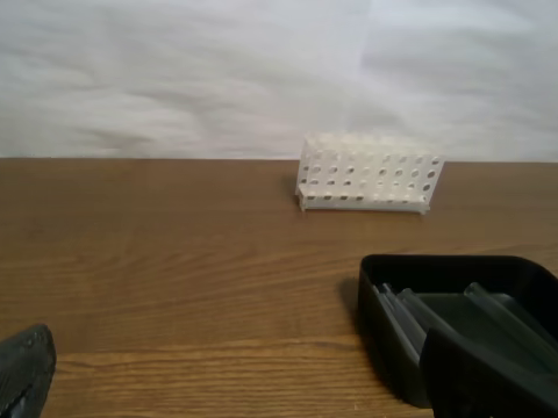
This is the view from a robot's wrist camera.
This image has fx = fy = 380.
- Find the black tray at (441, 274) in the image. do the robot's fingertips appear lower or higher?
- In the image, the robot's fingertips appear lower than the black tray at (441, 274).
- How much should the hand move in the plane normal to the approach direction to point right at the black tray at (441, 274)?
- Move the gripper 19.8 cm to the right and 15.0 cm down.
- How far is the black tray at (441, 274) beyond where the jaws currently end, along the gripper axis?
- Around 24.1 cm forward.
